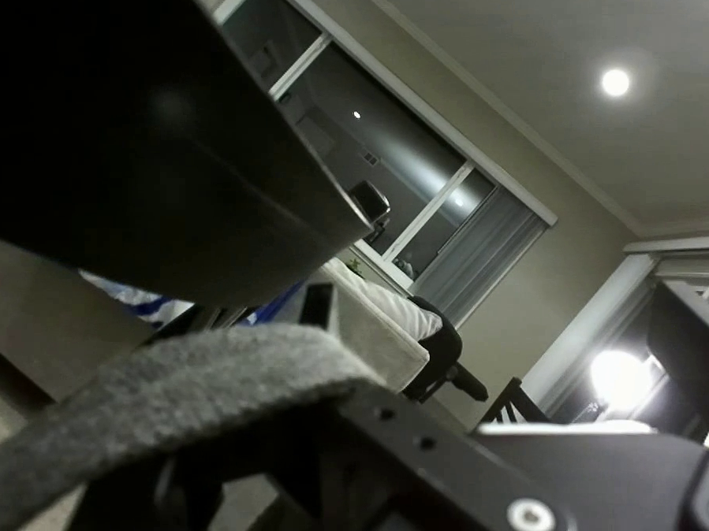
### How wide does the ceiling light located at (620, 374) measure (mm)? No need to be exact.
143 millimetres

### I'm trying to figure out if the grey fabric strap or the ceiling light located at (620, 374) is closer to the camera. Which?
the grey fabric strap

